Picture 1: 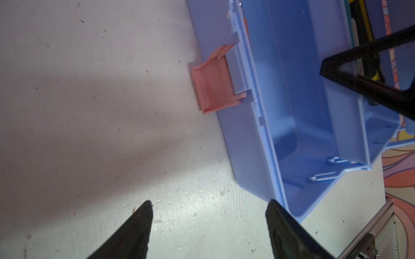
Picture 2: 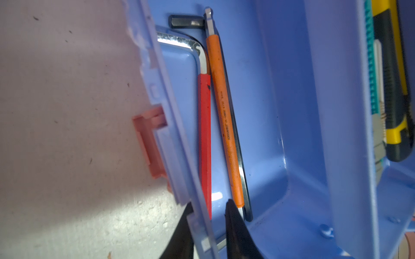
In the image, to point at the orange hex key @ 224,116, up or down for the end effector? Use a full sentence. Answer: The gripper, to aim squarely at the orange hex key @ 224,116, must move in the image up.
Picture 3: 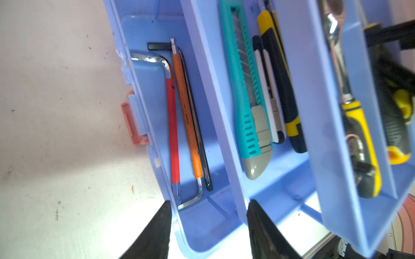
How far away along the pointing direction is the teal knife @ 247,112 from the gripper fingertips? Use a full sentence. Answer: Measured along the approach axis, the fingertips are short of the teal knife @ 247,112 by 0.045 m.
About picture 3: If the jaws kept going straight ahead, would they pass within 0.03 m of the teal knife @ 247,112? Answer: no
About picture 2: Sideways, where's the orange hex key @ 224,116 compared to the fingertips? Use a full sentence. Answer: Compared with the fingertips, the orange hex key @ 224,116 sits off to the side by 0.016 m to the right.
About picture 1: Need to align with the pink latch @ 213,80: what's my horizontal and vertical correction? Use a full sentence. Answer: Aiming the tool tip at the pink latch @ 213,80 without moving forward requires 0.006 m to the right and 0.062 m up.
